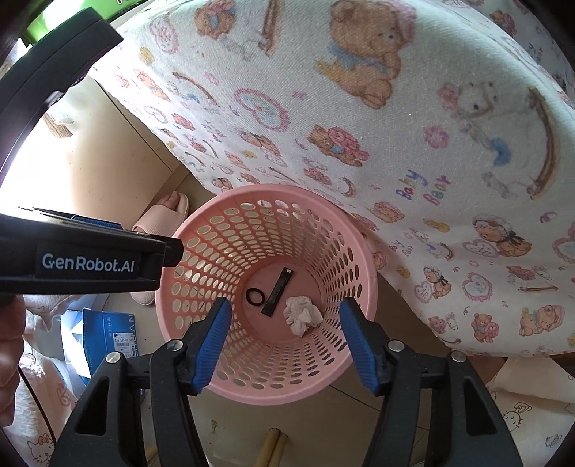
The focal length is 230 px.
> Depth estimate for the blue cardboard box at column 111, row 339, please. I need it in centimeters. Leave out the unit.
32.6
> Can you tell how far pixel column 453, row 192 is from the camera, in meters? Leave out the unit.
0.077
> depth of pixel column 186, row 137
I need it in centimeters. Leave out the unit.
22.8
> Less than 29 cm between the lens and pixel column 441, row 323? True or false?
true
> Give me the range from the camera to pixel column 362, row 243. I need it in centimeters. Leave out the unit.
22.1
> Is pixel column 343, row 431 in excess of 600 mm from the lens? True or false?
false
